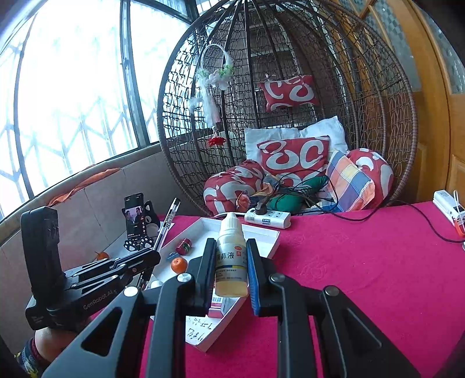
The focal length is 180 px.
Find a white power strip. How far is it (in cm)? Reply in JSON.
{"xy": [280, 219], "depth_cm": 45.4}
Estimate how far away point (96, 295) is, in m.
0.10
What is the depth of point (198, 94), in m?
0.75
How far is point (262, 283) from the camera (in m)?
0.07
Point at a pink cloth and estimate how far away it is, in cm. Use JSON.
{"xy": [320, 252], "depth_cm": 34.6}
